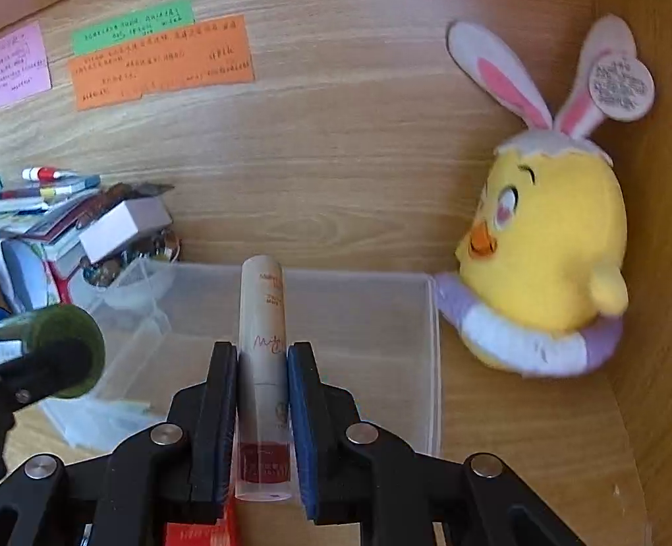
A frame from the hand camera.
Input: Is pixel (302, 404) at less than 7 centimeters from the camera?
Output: no
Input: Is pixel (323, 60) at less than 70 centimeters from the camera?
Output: yes
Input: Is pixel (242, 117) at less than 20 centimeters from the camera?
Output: no
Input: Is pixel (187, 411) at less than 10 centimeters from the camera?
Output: yes
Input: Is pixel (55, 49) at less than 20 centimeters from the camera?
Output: no
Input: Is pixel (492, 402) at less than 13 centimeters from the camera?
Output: no
